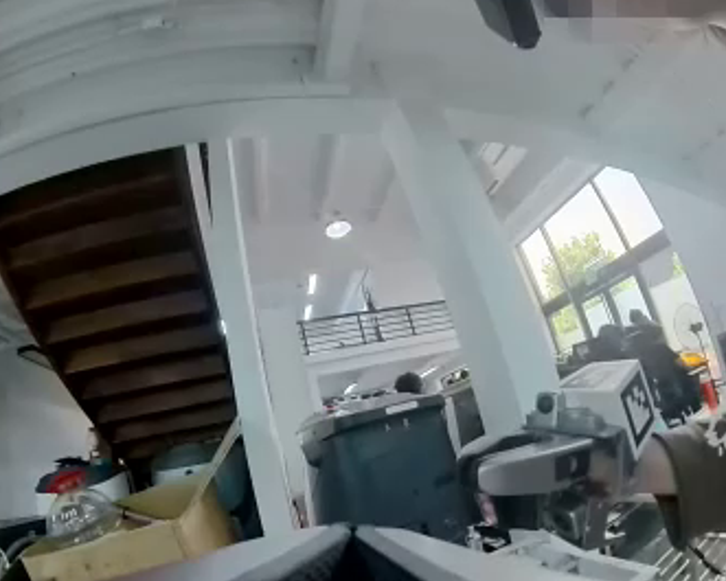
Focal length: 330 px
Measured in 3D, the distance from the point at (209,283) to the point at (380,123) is 137.5 cm.
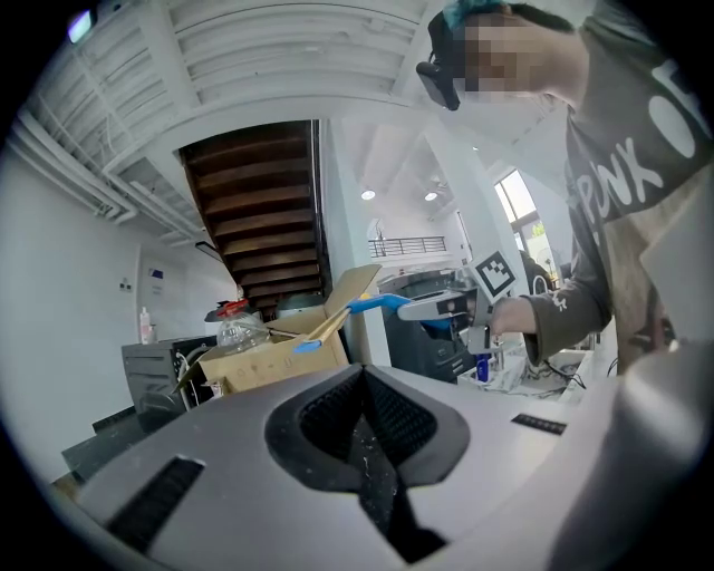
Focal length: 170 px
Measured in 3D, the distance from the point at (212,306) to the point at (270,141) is 361.4 cm.
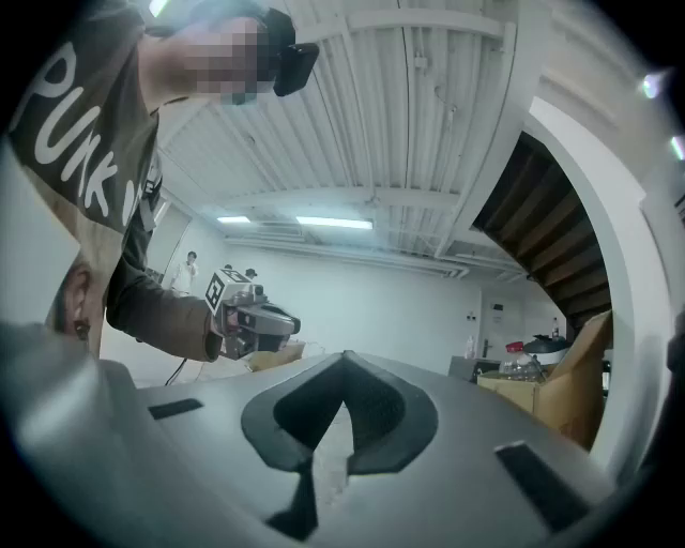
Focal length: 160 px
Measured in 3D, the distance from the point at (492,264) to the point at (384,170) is 236.6 cm.
